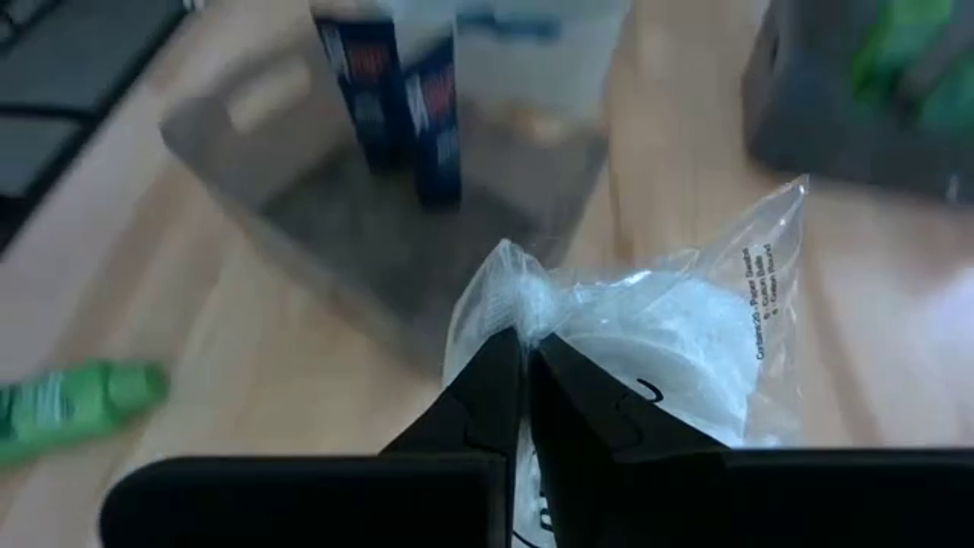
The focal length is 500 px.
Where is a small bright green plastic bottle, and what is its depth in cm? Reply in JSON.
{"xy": [69, 405], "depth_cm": 22.3}
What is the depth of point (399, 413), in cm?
24.5
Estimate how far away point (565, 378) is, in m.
0.08
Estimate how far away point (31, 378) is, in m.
0.23
